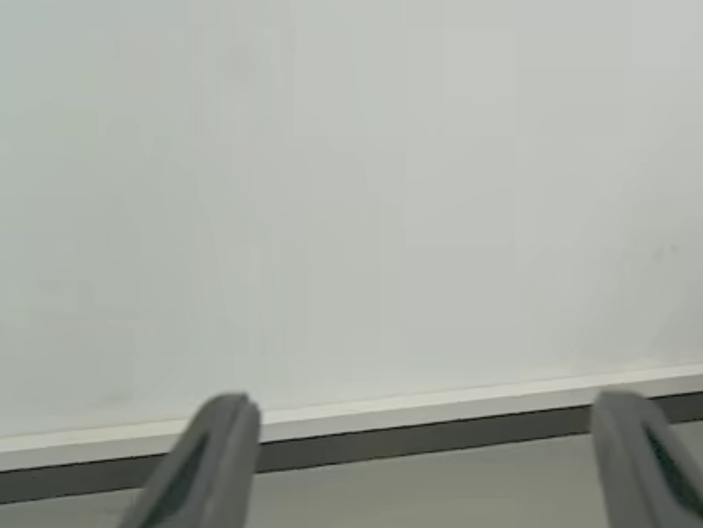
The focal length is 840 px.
Would the point at (505,306) be more than 60 in from the camera in this shot? (yes/no) -> No
For this image, determine the depth of the point at (657,139). Reply in plain English. -> It's 25.3 in away.
Range to the point at (347,346)? Reply in plain English. -> Roughly 27.7 in from the viewpoint.
Which is closer to where the photo was taken from, the point at (45,364) or the point at (91,125)? Reply in plain English. -> The closer one is the point at (91,125).
Work out how far the point at (292,123) is from the camera's viewpoint. Reply in plain English. -> 23.3 in, roughly.
At what distance from the camera does the point at (140,253) appear? Reply in plain English. -> Roughly 24.6 in from the viewpoint.
